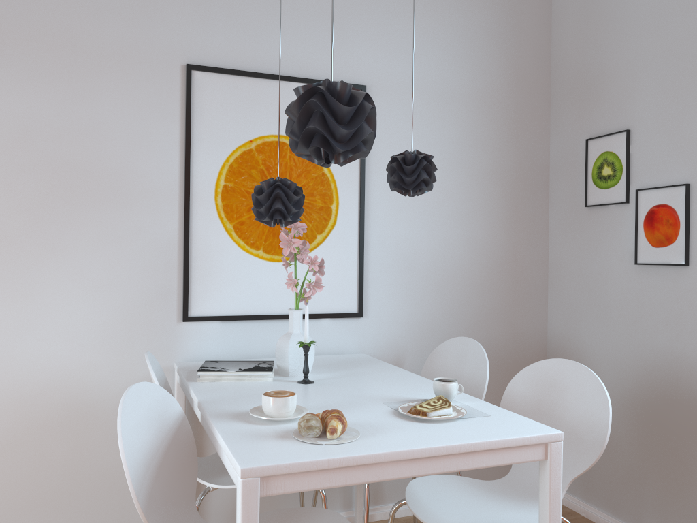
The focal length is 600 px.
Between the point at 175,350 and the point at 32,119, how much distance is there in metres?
1.04

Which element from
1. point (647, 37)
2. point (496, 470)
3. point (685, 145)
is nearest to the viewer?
point (685, 145)

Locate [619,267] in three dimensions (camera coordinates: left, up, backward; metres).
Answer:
(-1.29, -0.06, -2.69)

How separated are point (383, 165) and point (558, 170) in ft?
3.12

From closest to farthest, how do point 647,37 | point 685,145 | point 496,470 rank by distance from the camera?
1. point 685,145
2. point 647,37
3. point 496,470

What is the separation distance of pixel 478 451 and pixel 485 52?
2.16m

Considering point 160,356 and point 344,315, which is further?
point 344,315

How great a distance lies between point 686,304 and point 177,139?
7.00ft

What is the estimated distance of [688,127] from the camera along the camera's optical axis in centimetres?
238

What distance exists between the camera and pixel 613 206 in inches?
107

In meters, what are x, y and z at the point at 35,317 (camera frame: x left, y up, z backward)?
(1.12, -0.24, -2.28)

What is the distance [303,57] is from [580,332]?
1.83m

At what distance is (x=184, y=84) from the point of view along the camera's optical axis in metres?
2.47

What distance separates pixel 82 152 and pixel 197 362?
0.94m

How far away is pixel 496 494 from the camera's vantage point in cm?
197

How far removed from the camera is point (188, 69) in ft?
8.08

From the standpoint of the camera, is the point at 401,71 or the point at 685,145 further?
the point at 401,71

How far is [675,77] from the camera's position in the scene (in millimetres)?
2434

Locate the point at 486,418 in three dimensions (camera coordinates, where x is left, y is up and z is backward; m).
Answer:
(-0.43, -0.45, -1.65)

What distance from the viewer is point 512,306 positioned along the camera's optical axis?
304 centimetres

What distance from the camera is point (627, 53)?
266 cm

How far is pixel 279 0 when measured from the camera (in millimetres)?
2611

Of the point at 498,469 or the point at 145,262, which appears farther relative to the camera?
the point at 498,469
